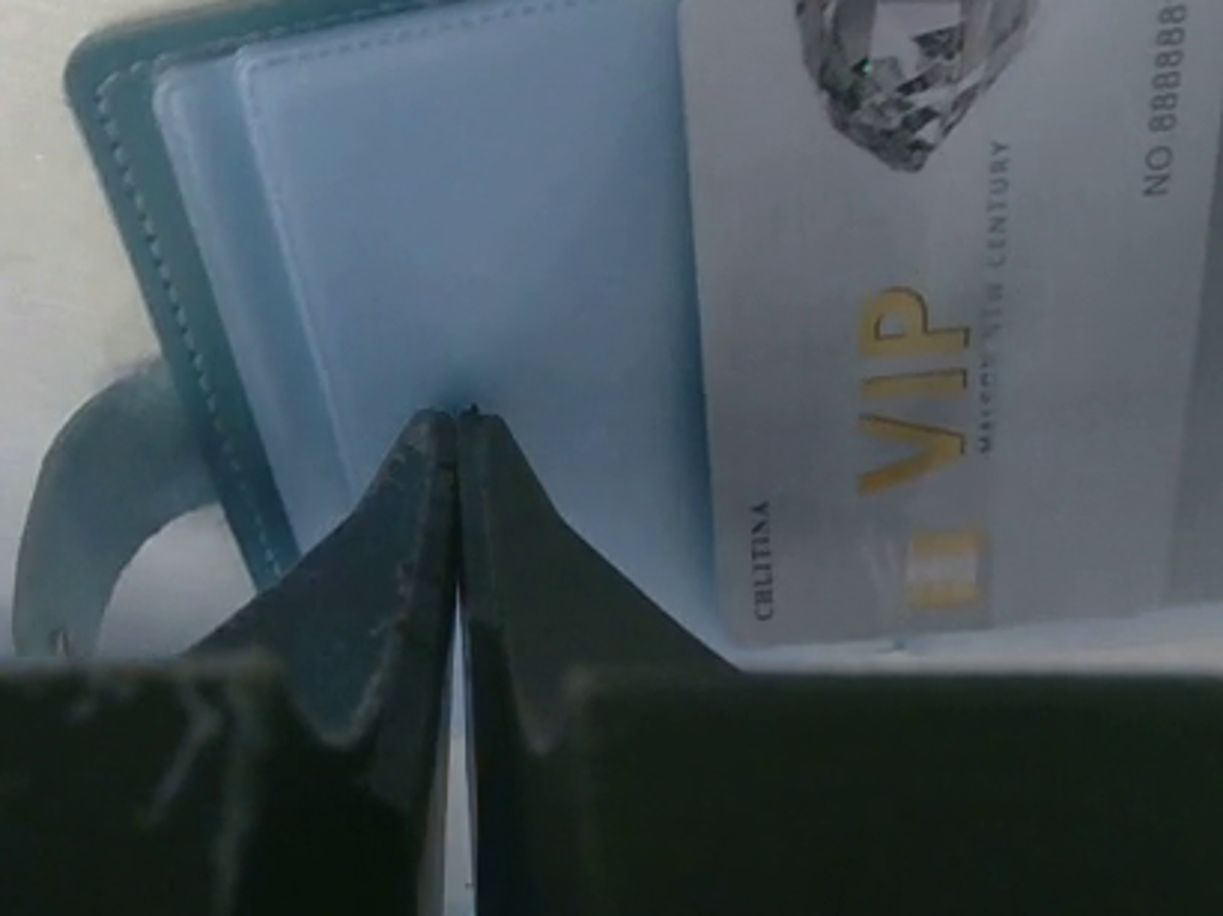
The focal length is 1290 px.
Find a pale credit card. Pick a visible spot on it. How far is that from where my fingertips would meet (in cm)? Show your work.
Where the fingertips would meet: at (456, 440), depth ~ 14.9 cm
Pale credit card: at (953, 108), depth ~ 13.4 cm
Forward = object depth - fingertip depth = 13.4 - 14.9 = -1.5 cm
Right of the fingertips ~ 5.2 cm
Down from the fingertips ~ -3.6 cm
Distance = sqrt(forward**2 + right**2 + down**2) = sqrt((-1.5)**2 + 5.2**2 + (-3.6)**2) = 6.5 cm
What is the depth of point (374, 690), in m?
0.073
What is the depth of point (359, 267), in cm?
14.8
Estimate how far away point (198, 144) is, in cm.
14.4
